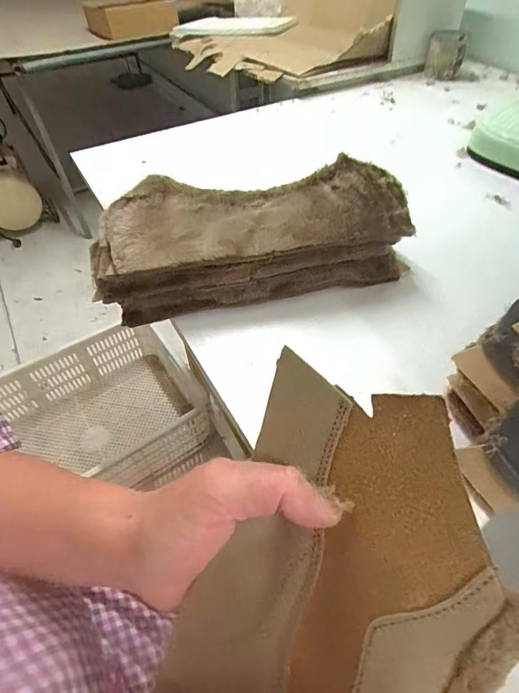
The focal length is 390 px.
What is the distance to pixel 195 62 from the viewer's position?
49.04 inches

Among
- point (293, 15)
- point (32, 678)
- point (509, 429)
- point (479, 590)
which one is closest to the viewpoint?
point (479, 590)

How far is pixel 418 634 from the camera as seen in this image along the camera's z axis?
0.152m

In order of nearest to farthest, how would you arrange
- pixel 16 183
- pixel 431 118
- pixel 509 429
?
1. pixel 509 429
2. pixel 431 118
3. pixel 16 183

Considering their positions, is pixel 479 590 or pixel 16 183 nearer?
pixel 479 590

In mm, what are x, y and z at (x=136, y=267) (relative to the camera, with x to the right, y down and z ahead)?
(-130, -83, 413)

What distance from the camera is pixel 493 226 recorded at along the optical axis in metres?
0.587

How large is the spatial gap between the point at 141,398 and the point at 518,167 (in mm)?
1091

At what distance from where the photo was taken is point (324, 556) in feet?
0.601

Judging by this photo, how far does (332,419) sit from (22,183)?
1.841 meters

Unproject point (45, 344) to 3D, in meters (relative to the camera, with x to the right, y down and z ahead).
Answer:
(-0.777, -0.009, 1.421)

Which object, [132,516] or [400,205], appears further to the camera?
[400,205]

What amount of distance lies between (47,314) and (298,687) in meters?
1.555

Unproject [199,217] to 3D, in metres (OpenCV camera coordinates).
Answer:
(-0.069, -0.147, 0.451)

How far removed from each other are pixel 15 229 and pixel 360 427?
1.958 m

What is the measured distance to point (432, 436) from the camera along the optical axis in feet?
0.559

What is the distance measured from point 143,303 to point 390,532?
1.174ft

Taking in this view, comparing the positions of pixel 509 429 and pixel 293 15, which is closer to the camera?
pixel 509 429

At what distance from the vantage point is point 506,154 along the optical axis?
644mm

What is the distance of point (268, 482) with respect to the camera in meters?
0.171

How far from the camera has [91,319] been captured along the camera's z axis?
1438 millimetres

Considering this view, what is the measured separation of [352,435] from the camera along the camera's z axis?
186mm
